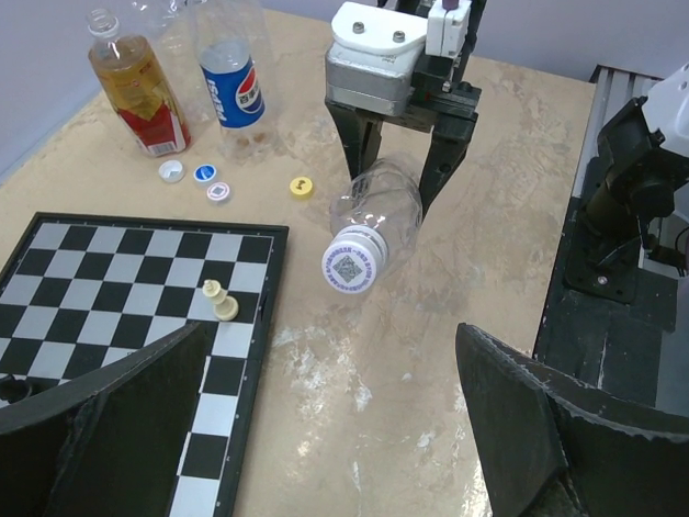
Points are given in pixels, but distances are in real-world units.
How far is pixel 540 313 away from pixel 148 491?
42.8 centimetres

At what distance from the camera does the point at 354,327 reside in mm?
450

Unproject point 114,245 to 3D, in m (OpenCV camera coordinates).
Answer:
(-0.265, -0.015, 0.494)

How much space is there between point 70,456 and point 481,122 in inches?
24.28

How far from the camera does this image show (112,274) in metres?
0.474

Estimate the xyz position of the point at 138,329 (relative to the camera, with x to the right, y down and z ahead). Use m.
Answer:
(-0.210, 0.073, 0.437)

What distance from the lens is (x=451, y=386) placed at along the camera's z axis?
413 mm

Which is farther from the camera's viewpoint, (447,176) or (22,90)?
(22,90)

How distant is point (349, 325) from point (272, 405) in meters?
0.110

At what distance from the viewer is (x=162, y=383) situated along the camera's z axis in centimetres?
11.4

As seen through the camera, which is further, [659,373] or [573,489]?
[659,373]

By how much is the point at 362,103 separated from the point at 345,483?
1.053 feet

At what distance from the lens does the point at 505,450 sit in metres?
0.101

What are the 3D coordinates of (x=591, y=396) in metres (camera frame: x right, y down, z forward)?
(0.049, 0.027, 0.083)

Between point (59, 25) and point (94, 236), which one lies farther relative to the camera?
point (59, 25)

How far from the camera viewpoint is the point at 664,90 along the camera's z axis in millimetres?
358

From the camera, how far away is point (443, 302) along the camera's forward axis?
460mm

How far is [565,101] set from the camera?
612 mm

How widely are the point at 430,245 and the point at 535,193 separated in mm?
157

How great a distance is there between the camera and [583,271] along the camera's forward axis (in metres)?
0.458

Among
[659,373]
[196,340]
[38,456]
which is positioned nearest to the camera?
[38,456]

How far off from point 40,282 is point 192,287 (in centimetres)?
17.5

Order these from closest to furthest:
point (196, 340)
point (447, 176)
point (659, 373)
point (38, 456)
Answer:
point (38, 456) → point (196, 340) → point (447, 176) → point (659, 373)
